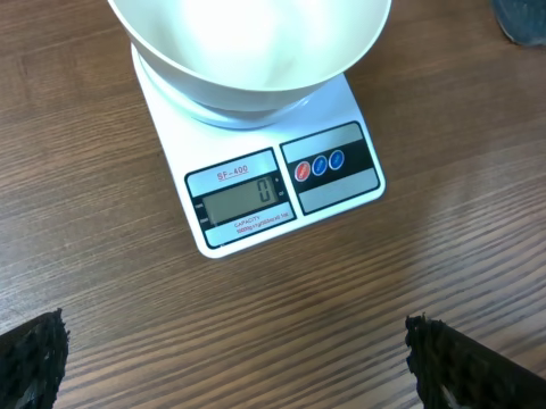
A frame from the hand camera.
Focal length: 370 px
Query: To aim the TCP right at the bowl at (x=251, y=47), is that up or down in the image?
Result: up
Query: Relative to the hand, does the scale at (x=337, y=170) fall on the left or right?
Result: right
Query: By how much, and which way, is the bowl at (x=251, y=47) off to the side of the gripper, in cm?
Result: right: 0.4 cm
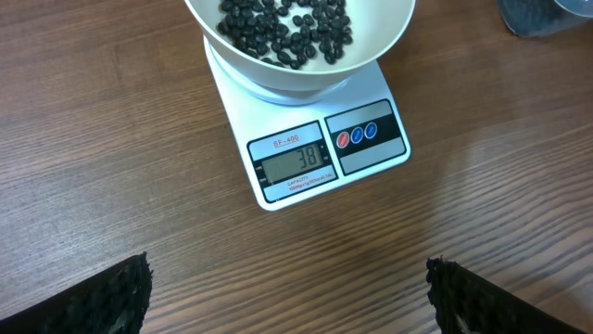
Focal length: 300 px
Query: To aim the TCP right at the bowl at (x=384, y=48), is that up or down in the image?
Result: up
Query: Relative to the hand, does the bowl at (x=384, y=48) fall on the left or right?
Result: right
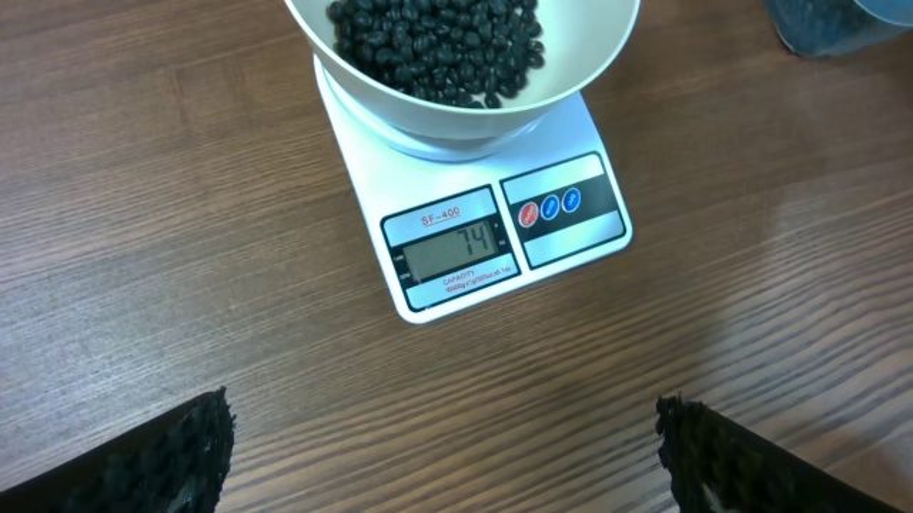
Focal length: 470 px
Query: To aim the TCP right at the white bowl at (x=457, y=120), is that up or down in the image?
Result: up
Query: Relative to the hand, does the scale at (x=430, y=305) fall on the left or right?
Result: left
